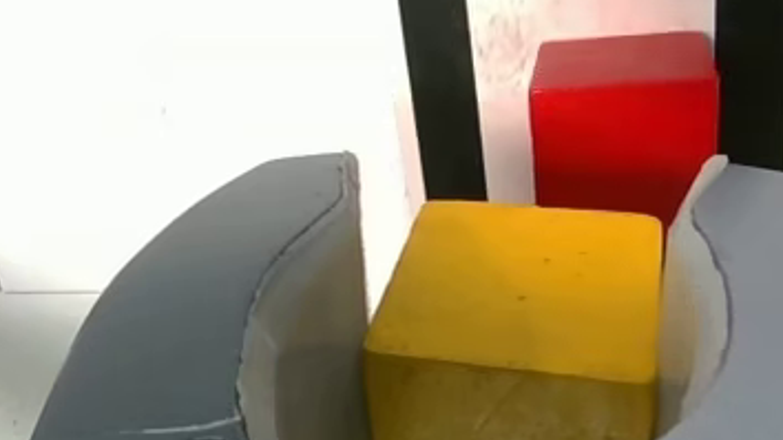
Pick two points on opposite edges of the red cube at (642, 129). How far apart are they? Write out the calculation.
Real span ≈ 4.0 cm
Endpoints: (531, 129), (717, 129)
Apparent span = 717 − 531 = 186 px
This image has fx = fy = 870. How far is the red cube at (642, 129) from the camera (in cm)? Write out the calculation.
Distance from the camera = focal length × real span ÷ apparent span = 870 × 4.0 ÷ 186 = 18.7 cm
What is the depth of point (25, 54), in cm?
26.3
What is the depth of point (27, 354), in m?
0.323
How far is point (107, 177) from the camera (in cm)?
27.8
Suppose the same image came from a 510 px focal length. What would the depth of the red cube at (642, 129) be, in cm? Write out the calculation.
Distance from the camera = focal length × real span ÷ apparent span = 510 × 4.0 ÷ 186 = 11.0 cm
